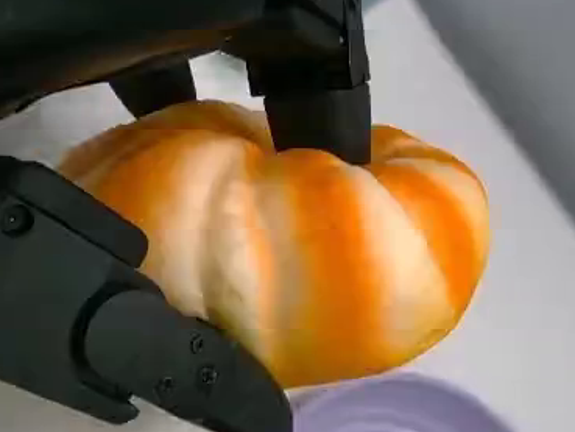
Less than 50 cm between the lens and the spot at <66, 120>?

Yes

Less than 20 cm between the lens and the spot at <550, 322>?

No

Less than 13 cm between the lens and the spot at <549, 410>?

No

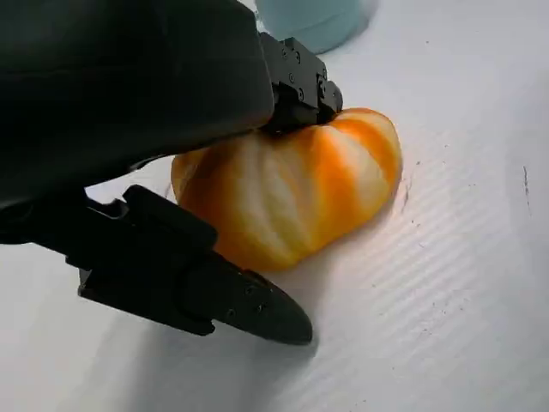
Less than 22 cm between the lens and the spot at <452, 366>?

Yes

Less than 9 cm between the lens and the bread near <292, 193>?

No

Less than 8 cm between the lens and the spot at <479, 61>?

No

